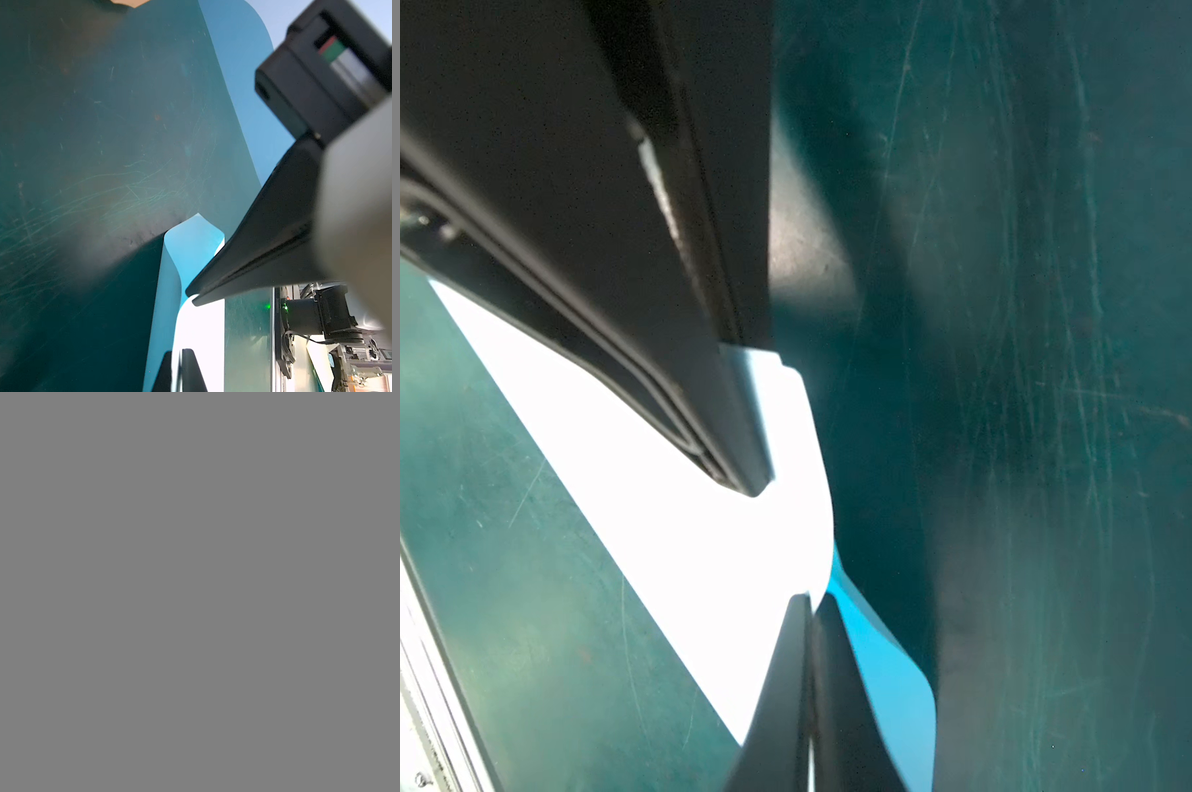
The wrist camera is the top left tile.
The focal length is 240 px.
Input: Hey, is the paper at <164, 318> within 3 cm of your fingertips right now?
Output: No
